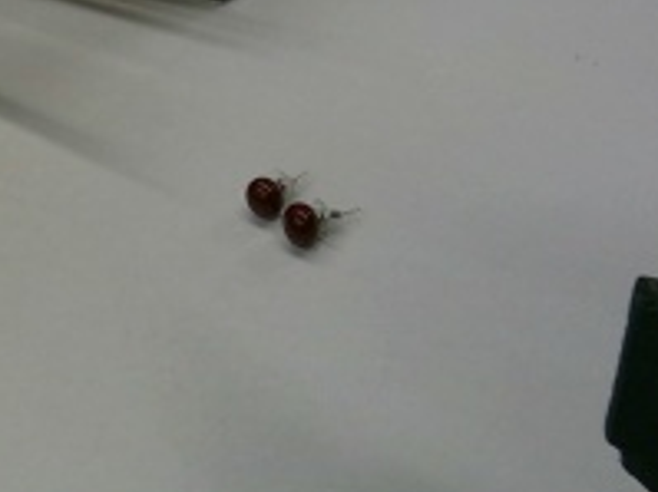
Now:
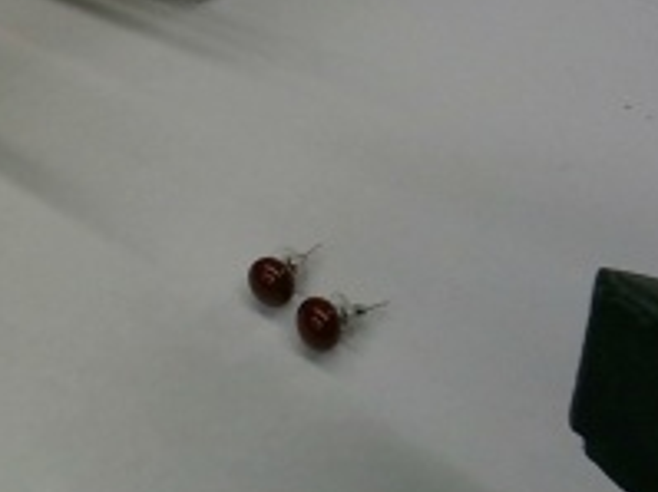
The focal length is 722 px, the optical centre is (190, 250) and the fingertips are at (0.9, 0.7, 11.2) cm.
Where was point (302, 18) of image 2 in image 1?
[305, 11]
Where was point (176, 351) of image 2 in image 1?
[186, 255]
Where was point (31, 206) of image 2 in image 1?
[74, 162]
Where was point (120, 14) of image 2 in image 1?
[153, 19]
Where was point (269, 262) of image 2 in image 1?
[262, 181]
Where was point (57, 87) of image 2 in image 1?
[100, 75]
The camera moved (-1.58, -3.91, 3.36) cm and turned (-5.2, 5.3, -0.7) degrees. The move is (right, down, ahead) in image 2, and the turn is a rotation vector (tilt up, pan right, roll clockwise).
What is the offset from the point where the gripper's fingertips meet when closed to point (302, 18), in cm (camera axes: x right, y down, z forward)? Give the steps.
Match in image 1: (305, 11)
Lens distortion: small
Corrected for the turn = (305, 11) rotated by (5.2, -5.3, 0.7) degrees = (243, -60)
Parallax in y = -60 - 18 = -78 px
Pixels from centre = -60 - 250 = -310 px
Depth = (focal length * move down - pixels from centre * move ahead) / parallax = (722 * (-3.91) - (-310) * 3.36) / (-78) = (-2823.02 - (-1041.6)) / (-78) = -1781.42 / (-78) = 22.8 cm
Right of the camera = (x - centre x) * depth / focal length = (302 - 190) * 22.8 / 722 = 3.5 cm
Down from the camera = (y - centre y) * depth / focal length = (18 - 250) * 22.8 / 722 = -7.3 cm
Offset = (right, down, depth) - fingertips = (3.5, -7.3, 22.8) - (0.9, 0.7, 11.2) = (2.6, -8.0, 11.6) cm
Between the fingers? no
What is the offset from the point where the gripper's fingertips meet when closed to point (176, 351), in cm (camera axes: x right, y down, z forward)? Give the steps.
Match in image 1: (186, 255)
Lens distortion: small
Corrected for the turn = (186, 255) rotated by (5.2, -5.3, 0.7) degrees = (119, 189)
Parallax in y = 189 - 351 = -162 px
Pixels from centre = 189 - 250 = -61 px
Depth = (focal length * move down - pixels from centre * move ahead) / parallax = (722 * (-3.91) - (-61) * 3.36) / (-162) = (-2823.02 - (-204.96)) / (-162) = -2618.06 / (-162) = 16.2 cm
Right of the camera = (x - centre x) * depth / focal length = (176 - 190) * 16.2 / 722 = -0.3 cm
Down from the camera = (y - centre y) * depth / focal length = (351 - 250) * 16.2 / 722 = 2.3 cm
Offset = (right, down, depth) - fingertips = (-0.3, 2.3, 16.2) - (0.9, 0.7, 11.2) = (-1.2, 1.6, 5.0) cm
Between the fingers? no
